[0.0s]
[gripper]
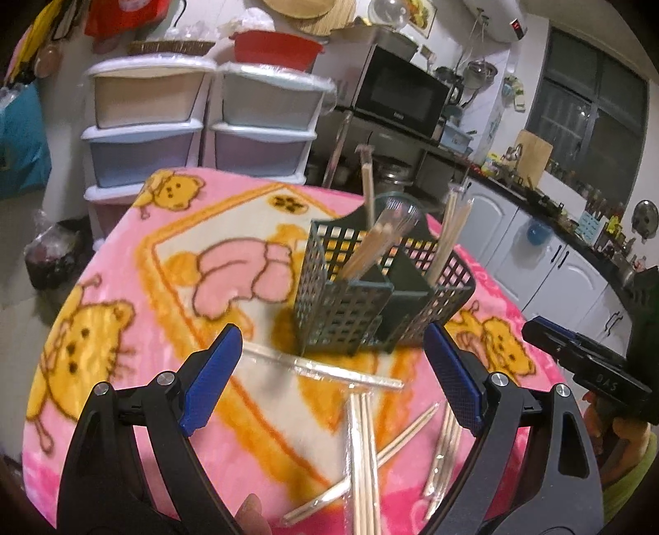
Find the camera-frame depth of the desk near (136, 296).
23.4 centimeters
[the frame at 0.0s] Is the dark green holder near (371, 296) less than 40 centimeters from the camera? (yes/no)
Yes
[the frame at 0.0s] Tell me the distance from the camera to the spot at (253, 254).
36.3 centimeters
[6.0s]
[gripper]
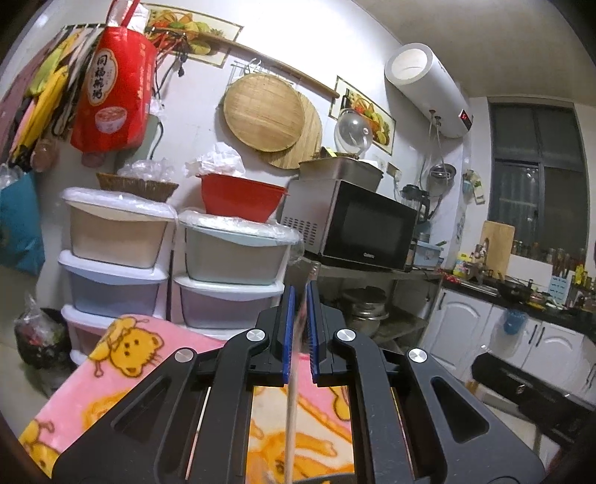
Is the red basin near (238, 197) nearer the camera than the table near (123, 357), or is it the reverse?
The table
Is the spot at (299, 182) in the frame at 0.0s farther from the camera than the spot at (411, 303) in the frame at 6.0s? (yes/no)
No
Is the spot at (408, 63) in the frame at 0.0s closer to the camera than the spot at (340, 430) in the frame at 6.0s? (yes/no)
No
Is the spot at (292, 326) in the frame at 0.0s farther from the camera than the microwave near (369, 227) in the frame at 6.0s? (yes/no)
No
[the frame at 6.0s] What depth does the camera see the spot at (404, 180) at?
151.9 centimeters
